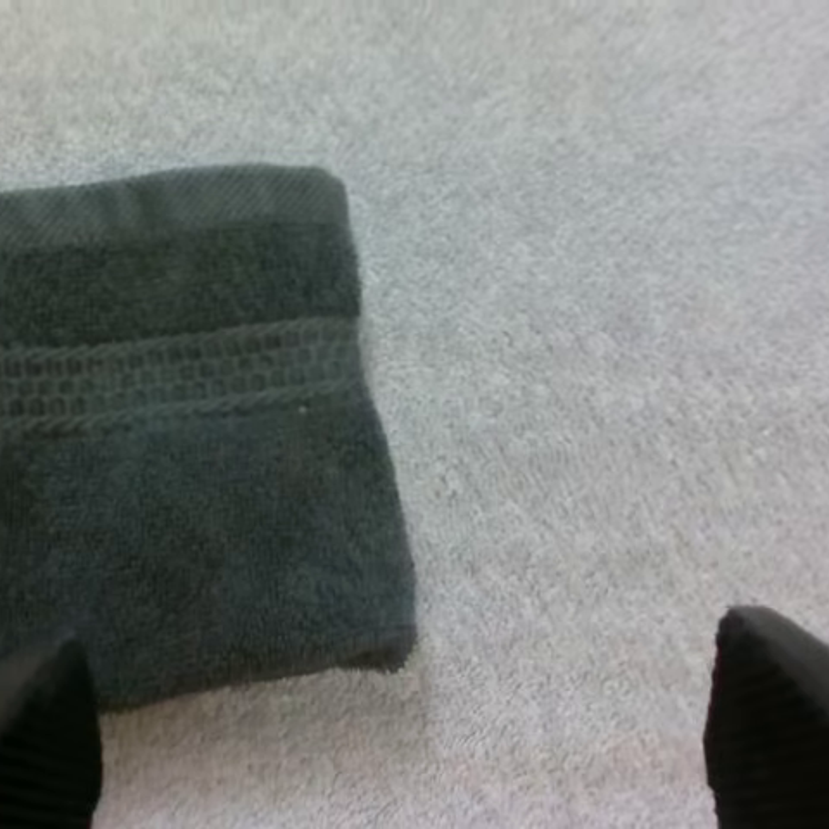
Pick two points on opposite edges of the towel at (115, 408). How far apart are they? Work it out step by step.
Physical size ≈ 15.0 cm
Edge pixels: (89, 185), (149, 699)
Size in pixels = √((149 − 89)² + (699 − 185)²) = 517 px
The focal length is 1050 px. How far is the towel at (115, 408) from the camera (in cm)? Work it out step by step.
Distance from the camera = focal length × physical size ÷ size in pixels = 1050 × 15.0 ÷ 517 = 30.5 cm
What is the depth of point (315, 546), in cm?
30.7
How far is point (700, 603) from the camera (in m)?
0.335
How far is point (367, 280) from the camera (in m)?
0.345
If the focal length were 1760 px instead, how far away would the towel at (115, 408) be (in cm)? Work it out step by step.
Distance from the camera = focal length × physical size ÷ size in pixels = 1760 × 15.0 ÷ 517 = 51.1 cm
